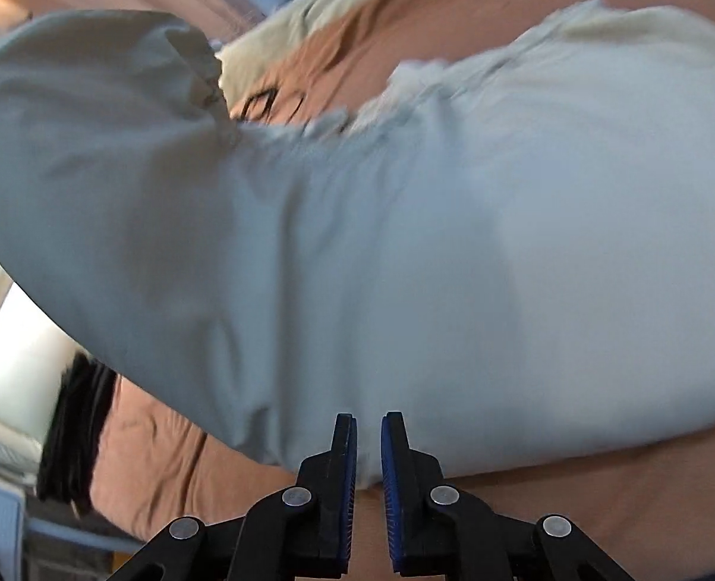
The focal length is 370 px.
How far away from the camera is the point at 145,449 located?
33.9 centimetres

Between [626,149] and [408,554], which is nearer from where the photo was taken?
[408,554]

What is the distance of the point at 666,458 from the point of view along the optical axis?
88mm

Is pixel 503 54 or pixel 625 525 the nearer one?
pixel 625 525

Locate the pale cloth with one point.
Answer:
(421,232)

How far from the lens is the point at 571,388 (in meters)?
0.107

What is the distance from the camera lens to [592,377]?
0.103 m

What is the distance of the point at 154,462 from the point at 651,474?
0.411m

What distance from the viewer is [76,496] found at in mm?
451

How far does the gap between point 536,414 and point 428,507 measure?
67mm

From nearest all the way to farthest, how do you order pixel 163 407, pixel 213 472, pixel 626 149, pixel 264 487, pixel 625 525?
pixel 625 525 → pixel 626 149 → pixel 264 487 → pixel 213 472 → pixel 163 407

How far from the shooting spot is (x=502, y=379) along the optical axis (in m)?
0.124

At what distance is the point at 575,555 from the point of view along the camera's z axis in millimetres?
46

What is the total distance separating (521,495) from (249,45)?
1331 mm

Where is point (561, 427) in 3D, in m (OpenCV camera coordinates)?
(0.071, 0.046, 0.107)

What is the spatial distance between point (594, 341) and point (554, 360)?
0.055ft

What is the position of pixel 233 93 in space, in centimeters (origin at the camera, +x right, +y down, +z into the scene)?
(-40.6, -66.1, 103.9)

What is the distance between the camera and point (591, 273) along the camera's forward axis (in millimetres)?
116
